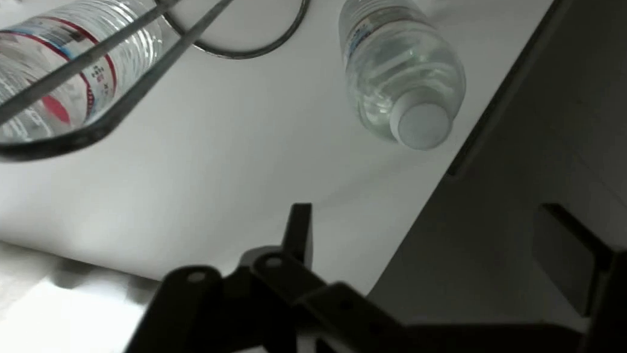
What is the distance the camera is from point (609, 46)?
793 millimetres

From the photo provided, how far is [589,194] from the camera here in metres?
0.722

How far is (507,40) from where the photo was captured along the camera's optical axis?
1.218 feet

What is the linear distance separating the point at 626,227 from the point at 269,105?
22.46 inches

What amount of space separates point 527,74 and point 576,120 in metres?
0.267

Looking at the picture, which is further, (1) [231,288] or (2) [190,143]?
(2) [190,143]

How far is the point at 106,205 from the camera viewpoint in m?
0.486

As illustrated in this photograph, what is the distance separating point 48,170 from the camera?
46.4 cm

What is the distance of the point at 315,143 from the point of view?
429 mm

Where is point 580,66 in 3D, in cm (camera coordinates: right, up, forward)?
(53.7, 22.2, 85.6)

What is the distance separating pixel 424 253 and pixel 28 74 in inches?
41.96

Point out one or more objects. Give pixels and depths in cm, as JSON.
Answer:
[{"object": "rack", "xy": [172, 56], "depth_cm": 17.1}]

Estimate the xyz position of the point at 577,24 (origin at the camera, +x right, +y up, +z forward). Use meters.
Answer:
(0.567, 0.326, 0.910)

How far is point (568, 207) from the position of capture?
0.760m

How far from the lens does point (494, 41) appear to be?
37.2 cm

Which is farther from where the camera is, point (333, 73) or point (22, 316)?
point (22, 316)

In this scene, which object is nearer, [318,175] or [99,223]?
[318,175]

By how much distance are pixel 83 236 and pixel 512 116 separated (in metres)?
0.928
